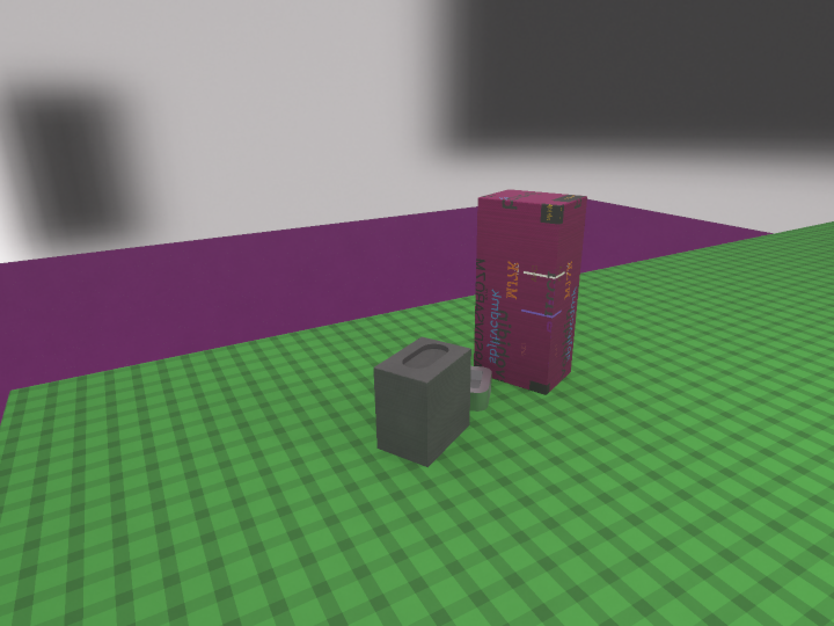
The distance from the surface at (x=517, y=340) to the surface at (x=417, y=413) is 15.7cm.
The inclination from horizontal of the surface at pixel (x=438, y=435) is 90°.
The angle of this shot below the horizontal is 21°.
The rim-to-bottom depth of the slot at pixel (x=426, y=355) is 0.5cm.
